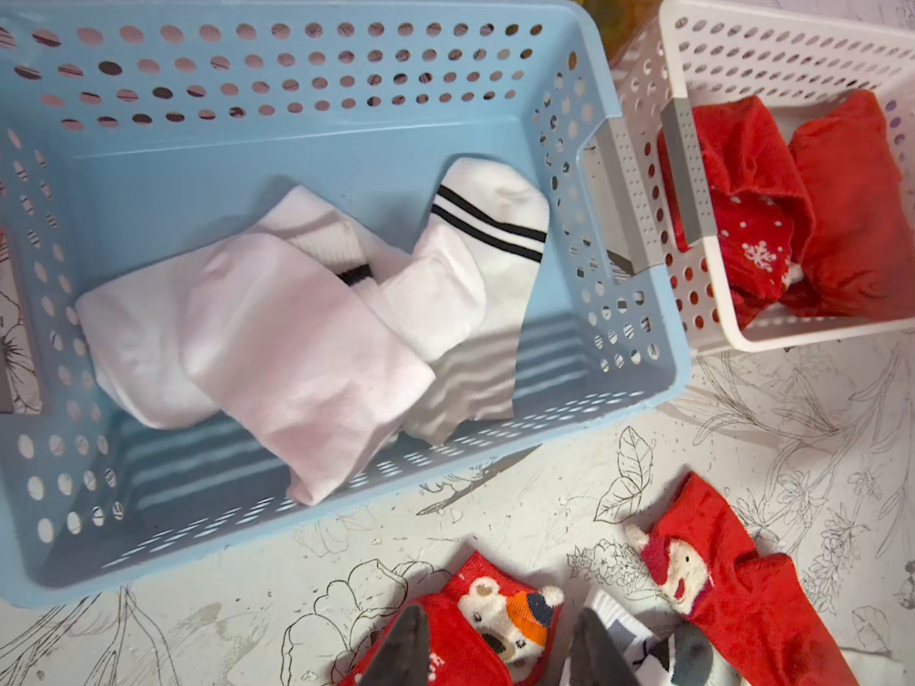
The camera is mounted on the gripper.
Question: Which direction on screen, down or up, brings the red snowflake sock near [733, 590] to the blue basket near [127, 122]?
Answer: up

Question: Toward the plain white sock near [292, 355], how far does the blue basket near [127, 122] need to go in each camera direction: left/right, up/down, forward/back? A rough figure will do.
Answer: 9cm right; 11cm down; 2cm back

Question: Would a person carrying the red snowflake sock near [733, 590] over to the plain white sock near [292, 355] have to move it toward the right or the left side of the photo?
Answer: left

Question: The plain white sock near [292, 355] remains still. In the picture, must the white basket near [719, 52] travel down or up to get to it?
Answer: down

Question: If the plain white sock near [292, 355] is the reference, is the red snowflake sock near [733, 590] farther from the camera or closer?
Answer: farther

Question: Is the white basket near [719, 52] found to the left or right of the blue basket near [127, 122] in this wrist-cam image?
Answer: right

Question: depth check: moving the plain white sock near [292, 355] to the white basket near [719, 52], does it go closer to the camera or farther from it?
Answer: farther

